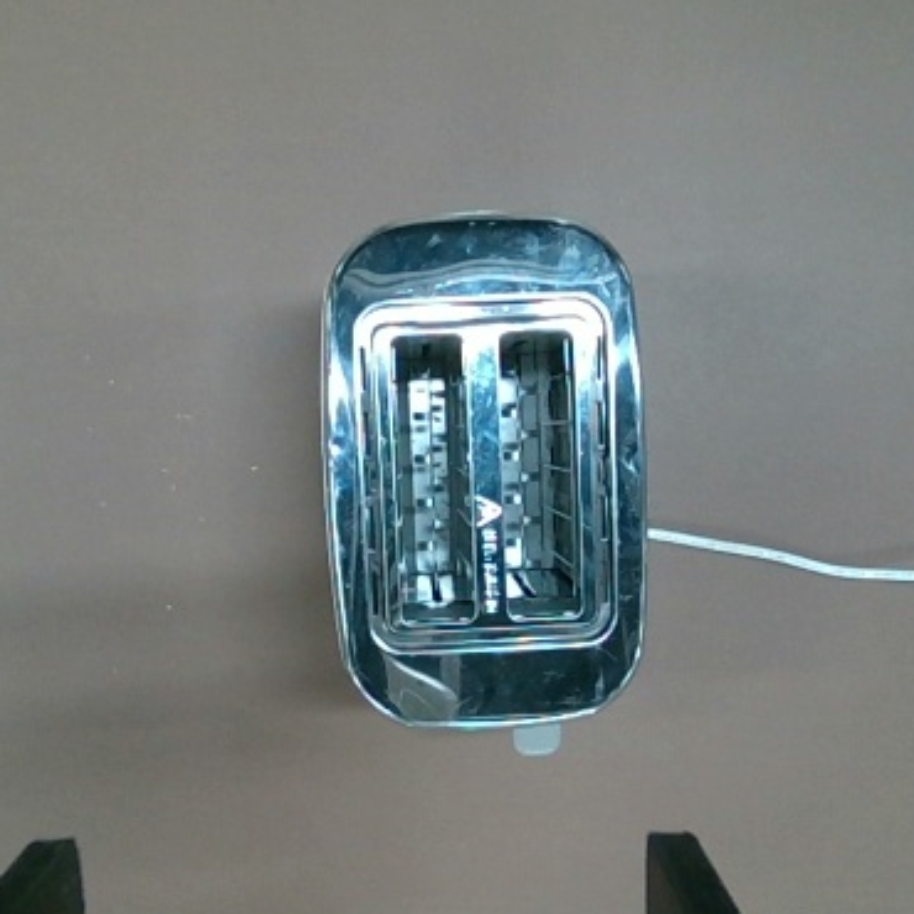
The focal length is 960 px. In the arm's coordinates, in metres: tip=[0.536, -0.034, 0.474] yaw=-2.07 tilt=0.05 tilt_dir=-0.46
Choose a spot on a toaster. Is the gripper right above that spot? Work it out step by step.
Toaster: at (485, 502)
Where the gripper would land: (402, 589)
Gap right in the image ≈ 0.041 m
Gap up in the image ≈ 0.042 m
Image right, in the arm's axes = (cos(yaw), sin(yaw)) = (cos(-2.07), sin(-2.07)) = (-0.479, -0.878)
Image up, in the arm's axes = (-sin(yaw), cos(yaw)) = (0.878, -0.479)
Move = gap right × image right + gap up × image up = 0.041 × (-0.479, -0.878) + 0.042 × (0.878, -0.479) = (0.017, -0.056) m
Goal = tip + move = (0.536, -0.034) + (0.017, -0.056) = (0.553, -0.090) m
Length of the move = √(0.017² + (-0.056)²) = 0.059 m
Lined up (within 0.02 m)? 0.059 ≥ 0.02, so no
